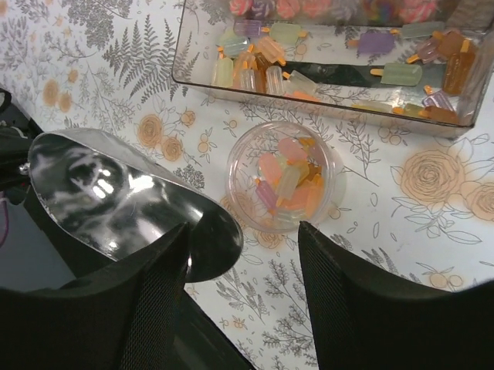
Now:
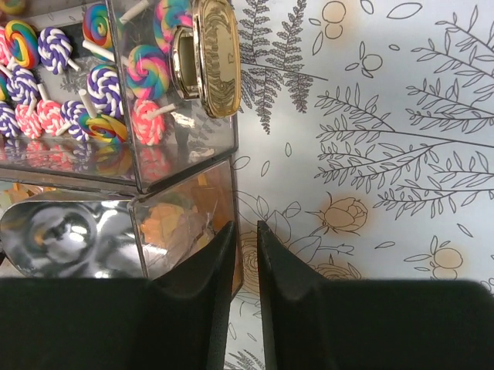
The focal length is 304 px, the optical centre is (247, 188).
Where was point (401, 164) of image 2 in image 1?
out of view
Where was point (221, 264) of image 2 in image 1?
on the gripper
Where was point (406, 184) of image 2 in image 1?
out of view
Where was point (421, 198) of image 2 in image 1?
out of view
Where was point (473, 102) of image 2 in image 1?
out of view
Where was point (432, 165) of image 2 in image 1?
out of view
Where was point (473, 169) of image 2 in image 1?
out of view
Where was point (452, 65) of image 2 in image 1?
out of view
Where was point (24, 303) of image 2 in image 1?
on the gripper
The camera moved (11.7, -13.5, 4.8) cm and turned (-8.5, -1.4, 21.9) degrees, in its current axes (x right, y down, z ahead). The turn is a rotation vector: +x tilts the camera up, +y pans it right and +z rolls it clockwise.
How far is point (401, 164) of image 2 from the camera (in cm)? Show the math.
Match in image 1: out of view, so can't triangulate
Depth by eye ≈ 12.1 cm
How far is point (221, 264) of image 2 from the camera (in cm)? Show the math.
Match in image 1: it moves with the camera, so can't triangulate
Depth by eye ≈ 9.1 cm
